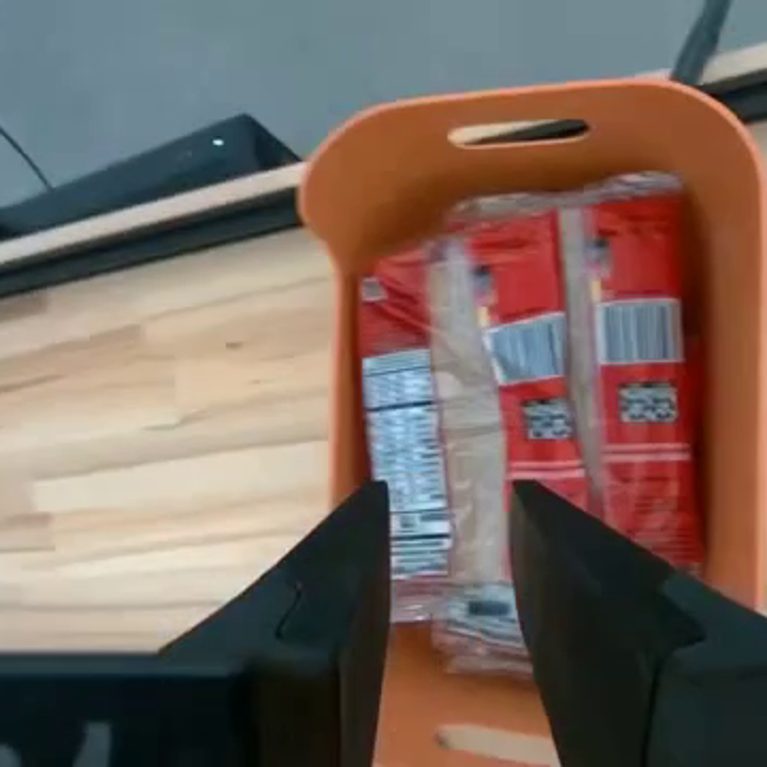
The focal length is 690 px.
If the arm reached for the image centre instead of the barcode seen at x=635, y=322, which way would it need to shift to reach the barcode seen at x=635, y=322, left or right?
right
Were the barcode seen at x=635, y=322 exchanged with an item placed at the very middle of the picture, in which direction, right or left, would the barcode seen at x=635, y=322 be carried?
left
